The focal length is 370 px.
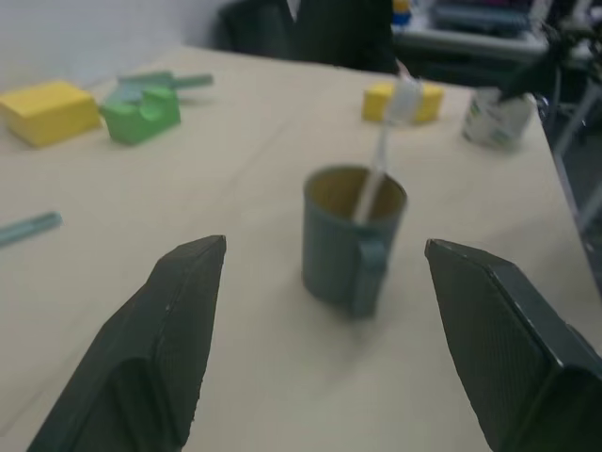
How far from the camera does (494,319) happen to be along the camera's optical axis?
7.0 cm

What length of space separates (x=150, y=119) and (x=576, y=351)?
1.975 ft

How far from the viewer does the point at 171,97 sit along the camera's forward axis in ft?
1.91

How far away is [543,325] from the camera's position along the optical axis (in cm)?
6.2

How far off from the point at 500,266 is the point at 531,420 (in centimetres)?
2.8

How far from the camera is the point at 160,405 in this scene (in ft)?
0.20

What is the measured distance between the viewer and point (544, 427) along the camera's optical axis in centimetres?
6.2

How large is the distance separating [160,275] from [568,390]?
7.4 cm

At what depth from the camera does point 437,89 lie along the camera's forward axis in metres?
0.60

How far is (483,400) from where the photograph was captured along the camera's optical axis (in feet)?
0.24

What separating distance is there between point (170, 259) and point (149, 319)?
0.060 ft

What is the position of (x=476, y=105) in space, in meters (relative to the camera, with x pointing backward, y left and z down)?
(-0.564, -0.272, -0.186)

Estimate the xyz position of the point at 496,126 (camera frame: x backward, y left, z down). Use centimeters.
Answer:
(-54.1, -29.1, -14.8)

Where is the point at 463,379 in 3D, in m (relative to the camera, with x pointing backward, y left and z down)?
(-0.081, -0.036, 0.034)

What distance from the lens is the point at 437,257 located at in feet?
0.32

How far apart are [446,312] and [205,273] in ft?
0.20

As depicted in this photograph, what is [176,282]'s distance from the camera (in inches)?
2.77
